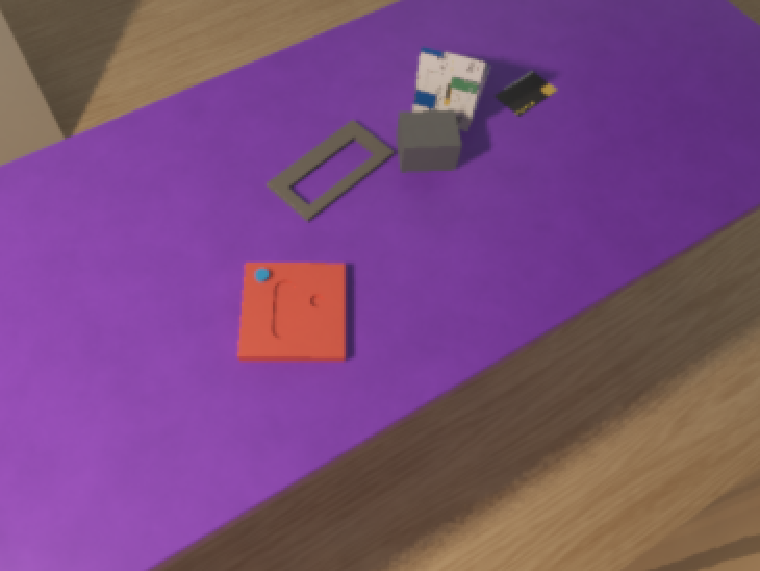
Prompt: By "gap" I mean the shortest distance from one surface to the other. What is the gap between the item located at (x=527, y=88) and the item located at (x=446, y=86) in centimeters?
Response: 2.1

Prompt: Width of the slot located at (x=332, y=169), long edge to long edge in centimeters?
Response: 4.3

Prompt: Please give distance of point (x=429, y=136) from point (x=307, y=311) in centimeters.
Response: 30.3

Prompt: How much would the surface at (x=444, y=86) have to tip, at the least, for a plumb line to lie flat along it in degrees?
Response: 0

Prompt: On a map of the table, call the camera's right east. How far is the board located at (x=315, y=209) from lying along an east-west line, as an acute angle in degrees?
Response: 46

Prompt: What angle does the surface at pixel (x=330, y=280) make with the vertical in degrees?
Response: 90

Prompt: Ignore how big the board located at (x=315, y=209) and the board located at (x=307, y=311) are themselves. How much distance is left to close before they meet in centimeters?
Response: 7.3

